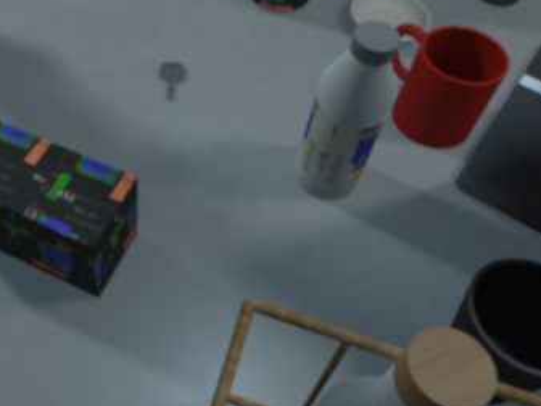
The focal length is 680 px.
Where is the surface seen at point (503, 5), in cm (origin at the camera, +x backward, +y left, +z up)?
(-75.4, -23.4, 20.5)

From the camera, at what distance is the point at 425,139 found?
2.044 feet

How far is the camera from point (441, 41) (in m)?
0.612

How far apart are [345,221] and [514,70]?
25.6 cm

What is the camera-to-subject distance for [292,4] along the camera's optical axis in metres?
0.695

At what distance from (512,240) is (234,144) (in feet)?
0.758

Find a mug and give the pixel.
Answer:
(438, 97)

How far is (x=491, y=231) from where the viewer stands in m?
0.590

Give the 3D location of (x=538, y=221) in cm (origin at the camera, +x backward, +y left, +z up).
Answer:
(-57.6, -19.9, -1.2)

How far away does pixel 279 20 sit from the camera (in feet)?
2.294

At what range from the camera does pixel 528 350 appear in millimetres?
512

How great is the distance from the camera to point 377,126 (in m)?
0.513

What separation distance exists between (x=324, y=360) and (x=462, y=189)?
197 millimetres

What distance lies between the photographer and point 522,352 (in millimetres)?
518

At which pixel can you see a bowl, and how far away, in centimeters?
(390, 10), 72.3 centimeters
